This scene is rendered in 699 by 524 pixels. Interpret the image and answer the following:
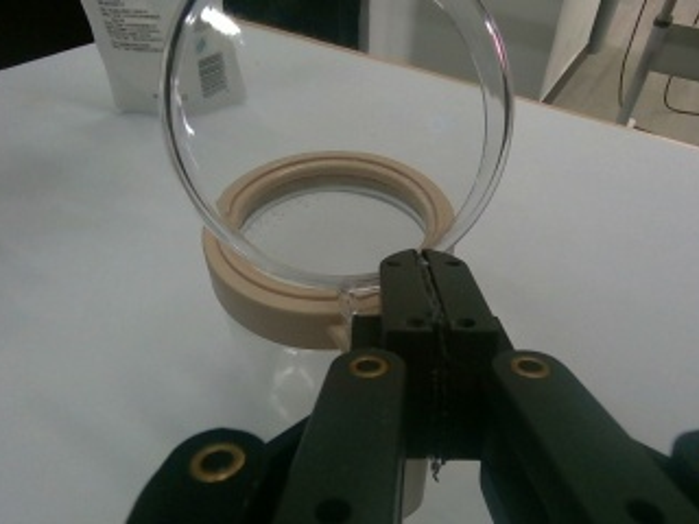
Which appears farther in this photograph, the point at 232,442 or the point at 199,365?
the point at 199,365

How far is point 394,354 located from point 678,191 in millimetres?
334

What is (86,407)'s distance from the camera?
210 mm

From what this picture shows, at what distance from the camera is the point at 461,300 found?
8.6 cm

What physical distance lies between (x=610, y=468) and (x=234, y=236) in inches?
4.30

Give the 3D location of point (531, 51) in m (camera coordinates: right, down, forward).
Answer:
(0.608, -0.703, 1.539)

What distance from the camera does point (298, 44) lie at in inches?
19.92

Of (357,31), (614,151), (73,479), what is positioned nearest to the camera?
(73,479)

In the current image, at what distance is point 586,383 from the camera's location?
21.0cm

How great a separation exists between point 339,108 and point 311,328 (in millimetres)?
332

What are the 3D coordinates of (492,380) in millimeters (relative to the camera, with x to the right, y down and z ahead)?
(21, 18, 69)

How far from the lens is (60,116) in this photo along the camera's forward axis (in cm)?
39.3

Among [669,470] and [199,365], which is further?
[199,365]

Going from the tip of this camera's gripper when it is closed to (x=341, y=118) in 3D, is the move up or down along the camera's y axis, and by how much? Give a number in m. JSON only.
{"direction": "up", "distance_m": 0.124}

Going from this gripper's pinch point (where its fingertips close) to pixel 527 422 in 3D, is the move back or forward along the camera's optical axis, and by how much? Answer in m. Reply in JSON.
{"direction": "back", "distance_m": 0.053}

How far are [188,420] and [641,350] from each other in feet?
0.695

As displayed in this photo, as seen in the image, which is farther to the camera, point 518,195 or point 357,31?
point 357,31

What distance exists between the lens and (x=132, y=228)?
0.967ft

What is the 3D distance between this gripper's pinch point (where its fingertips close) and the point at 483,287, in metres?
0.154

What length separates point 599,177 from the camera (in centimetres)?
32.7

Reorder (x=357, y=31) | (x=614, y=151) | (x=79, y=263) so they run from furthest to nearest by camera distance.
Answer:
(x=357, y=31) > (x=614, y=151) > (x=79, y=263)

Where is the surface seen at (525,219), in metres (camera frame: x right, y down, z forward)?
(0.112, -0.027, 0.295)

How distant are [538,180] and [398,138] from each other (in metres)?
0.111

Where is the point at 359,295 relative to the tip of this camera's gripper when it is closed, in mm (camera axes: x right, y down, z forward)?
(-14, 1, -3)

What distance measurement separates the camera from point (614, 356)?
220mm

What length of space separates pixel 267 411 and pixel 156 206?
0.169 m

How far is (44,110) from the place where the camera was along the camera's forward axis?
401 millimetres
